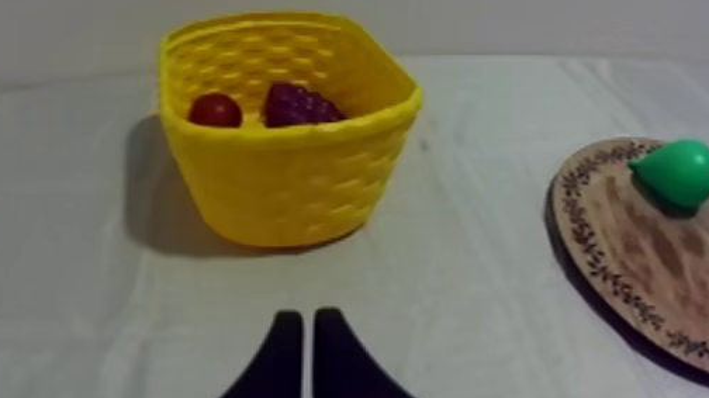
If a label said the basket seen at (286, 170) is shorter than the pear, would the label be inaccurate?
yes
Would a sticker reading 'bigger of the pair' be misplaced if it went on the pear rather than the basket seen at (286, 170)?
yes
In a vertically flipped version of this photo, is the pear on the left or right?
right
